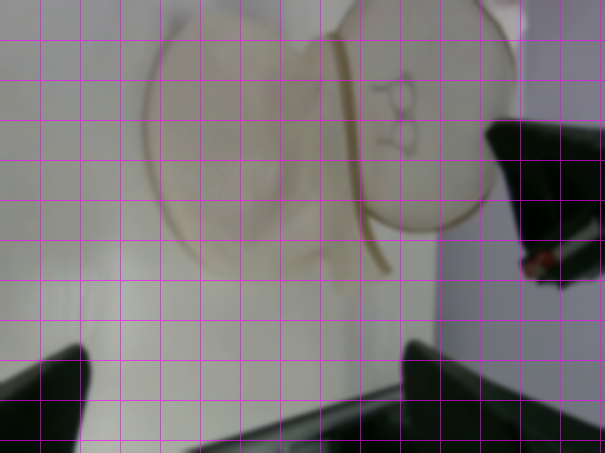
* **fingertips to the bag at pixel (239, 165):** 20.6 centimeters
